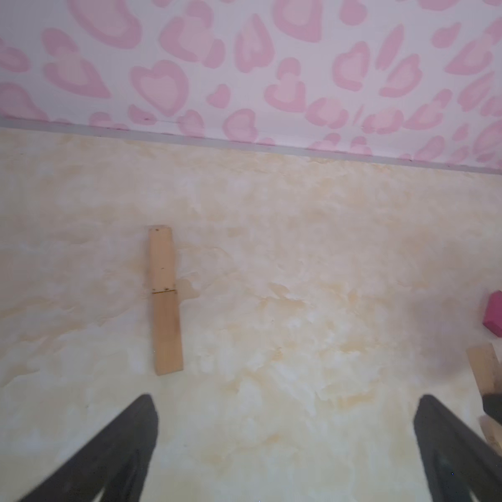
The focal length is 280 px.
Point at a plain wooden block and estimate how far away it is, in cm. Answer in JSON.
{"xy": [167, 342], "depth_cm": 27.5}
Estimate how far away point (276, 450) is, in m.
0.265
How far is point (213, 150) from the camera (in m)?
0.429
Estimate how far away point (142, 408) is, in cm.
8.8
